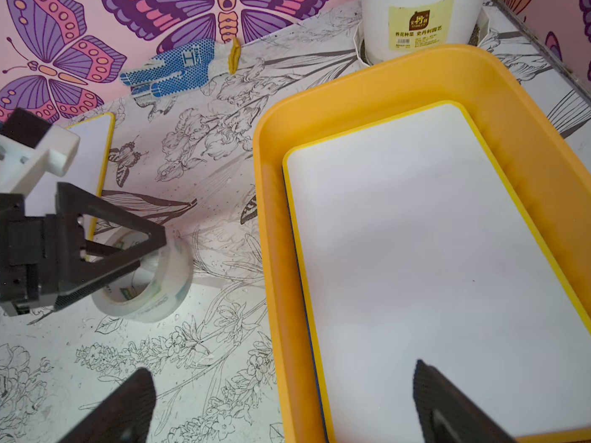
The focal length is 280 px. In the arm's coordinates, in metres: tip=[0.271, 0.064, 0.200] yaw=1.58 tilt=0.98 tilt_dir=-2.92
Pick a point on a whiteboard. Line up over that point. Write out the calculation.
Whiteboard: at (431, 280)
Where the gripper would land: (347, 384)
Gap right in the image: about 0.087 m
Gap up in the image: about 0.083 m
Image right, in the arm's axes = (cos(yaw), sin(yaw)) = (cos(1.58), sin(1.58)) = (-0.009, 1.000)
Image up, in the arm's axes = (-sin(yaw), cos(yaw)) = (-1.000, -0.009)
Move = gap right * image right + gap up * image up = 0.087 * (-0.009, 1.000) + 0.083 * (-1.000, -0.009) = (-0.084, 0.086) m
Goal = tip + move = (0.271, 0.064) + (-0.084, 0.086) = (0.187, 0.150) m
Length of the move = sqrt((-0.084)^2 + 0.086^2) = 0.120 m
Lined up already (within 0.02 m)? 0.120 >= 0.02, so no
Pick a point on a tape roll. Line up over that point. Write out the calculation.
Tape roll: at (143, 297)
Where the gripper would land: (347, 384)
Gap right in the image: about -0.191 m
Gap up in the image: about 0.071 m
Image right, in the arm's axes = (cos(yaw), sin(yaw)) = (cos(1.58), sin(1.58)) = (-0.009, 1.000)
Image up, in the arm's axes = (-sin(yaw), cos(yaw)) = (-1.000, -0.009)
Move = gap right * image right + gap up * image up = -0.191 * (-0.009, 1.000) + 0.071 * (-1.000, -0.009) = (-0.069, -0.192) m
Goal = tip + move = (0.271, 0.064) + (-0.069, -0.192) = (0.202, -0.128) m
Length of the move = sqrt((-0.069)^2 + (-0.192)^2) = 0.204 m
Lined up already (within 0.02 m)? 0.204 >= 0.02, so no
